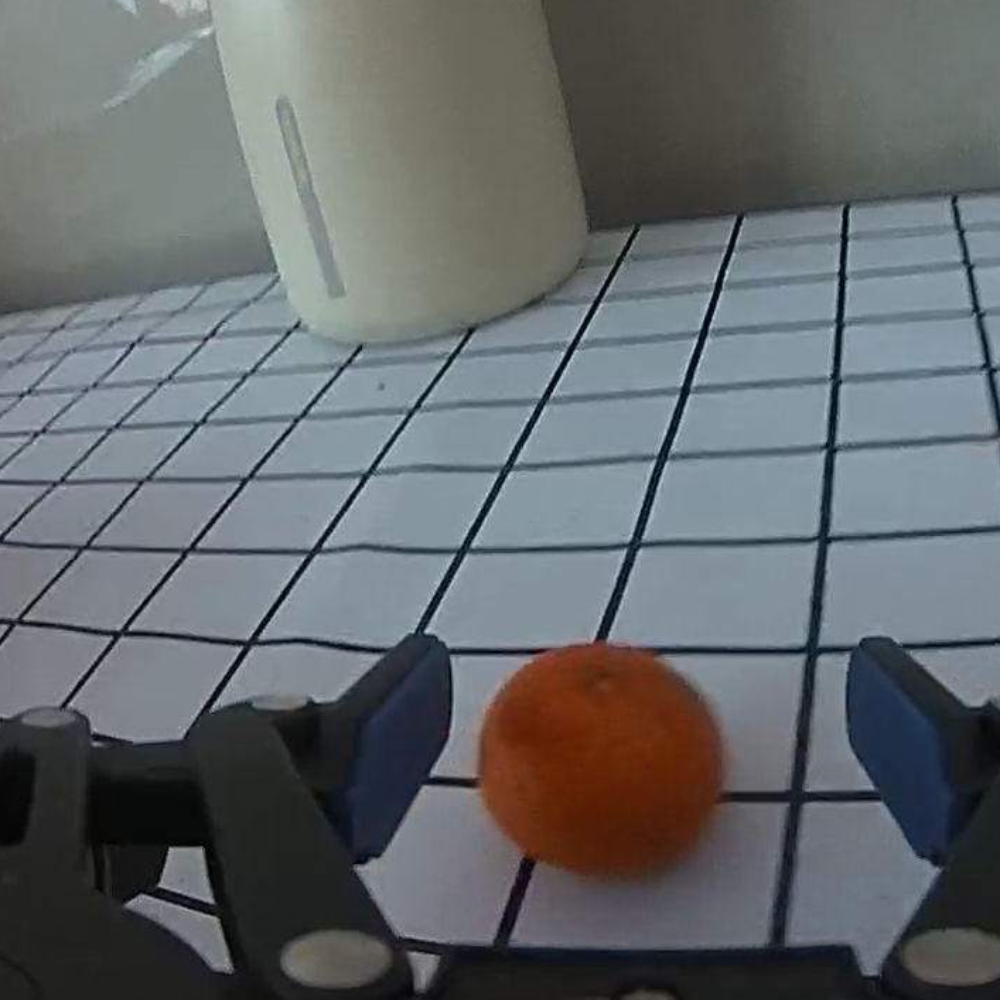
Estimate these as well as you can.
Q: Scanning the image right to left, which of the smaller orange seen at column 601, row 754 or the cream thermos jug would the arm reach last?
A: the cream thermos jug
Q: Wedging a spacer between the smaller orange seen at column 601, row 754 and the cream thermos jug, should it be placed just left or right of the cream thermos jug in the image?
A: right
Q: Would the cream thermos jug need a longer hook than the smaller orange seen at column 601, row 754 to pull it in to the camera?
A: yes
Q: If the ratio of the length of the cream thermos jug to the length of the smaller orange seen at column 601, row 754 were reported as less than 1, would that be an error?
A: yes
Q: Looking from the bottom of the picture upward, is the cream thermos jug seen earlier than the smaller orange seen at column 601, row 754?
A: no
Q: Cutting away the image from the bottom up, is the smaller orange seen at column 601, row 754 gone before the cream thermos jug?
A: yes
